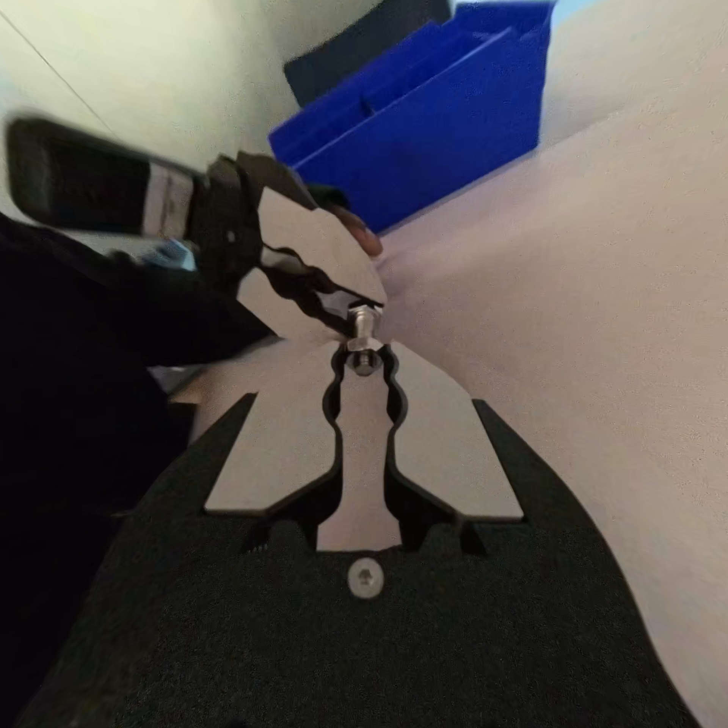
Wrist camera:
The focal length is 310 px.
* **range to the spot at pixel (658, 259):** 19 cm
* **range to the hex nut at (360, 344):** 13 cm
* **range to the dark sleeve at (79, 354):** 25 cm
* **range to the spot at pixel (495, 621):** 4 cm
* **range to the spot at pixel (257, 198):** 17 cm
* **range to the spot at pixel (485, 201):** 29 cm
